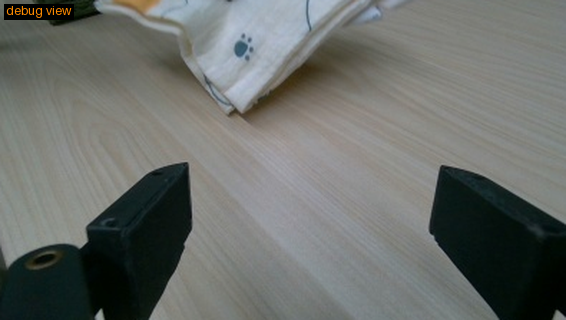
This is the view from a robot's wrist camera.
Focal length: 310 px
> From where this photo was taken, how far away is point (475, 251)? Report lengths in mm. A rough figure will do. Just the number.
80
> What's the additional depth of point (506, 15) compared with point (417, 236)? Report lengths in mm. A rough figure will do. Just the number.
171
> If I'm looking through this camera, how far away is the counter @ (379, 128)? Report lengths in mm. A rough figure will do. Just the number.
215
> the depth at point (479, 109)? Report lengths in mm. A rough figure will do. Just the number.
227
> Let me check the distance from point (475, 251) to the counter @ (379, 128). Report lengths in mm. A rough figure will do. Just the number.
144
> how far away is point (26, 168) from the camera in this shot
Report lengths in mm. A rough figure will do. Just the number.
196
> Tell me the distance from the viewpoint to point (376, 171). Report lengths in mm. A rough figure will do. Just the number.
189
